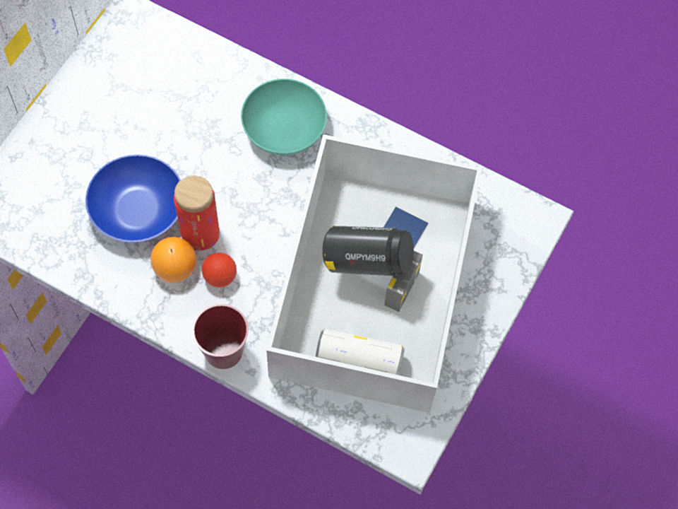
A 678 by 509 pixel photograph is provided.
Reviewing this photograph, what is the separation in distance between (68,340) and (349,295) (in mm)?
1065

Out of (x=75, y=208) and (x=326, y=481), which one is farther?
(x=326, y=481)

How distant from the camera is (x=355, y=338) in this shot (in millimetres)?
2040

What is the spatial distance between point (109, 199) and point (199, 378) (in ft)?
2.836

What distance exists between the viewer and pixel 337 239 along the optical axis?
2044 mm

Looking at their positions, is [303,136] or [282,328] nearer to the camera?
[282,328]

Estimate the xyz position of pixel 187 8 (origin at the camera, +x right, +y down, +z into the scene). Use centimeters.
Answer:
(-39.1, -63.3, 337.7)

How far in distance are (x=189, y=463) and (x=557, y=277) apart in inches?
37.70

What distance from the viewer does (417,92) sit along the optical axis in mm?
3288

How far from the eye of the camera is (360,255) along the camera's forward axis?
202.5 centimetres

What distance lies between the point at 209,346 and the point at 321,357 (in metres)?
0.184

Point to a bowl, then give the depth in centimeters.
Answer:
(283, 116), 226.1 centimeters

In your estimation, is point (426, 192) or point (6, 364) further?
point (6, 364)

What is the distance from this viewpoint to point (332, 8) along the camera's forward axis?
11.116 feet

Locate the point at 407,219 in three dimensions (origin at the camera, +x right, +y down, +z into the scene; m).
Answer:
(0.115, -0.058, 2.182)

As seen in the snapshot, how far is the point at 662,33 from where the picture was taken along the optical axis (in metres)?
3.381

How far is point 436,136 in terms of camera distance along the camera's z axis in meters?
3.237

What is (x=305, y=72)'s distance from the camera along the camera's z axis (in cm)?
330.5
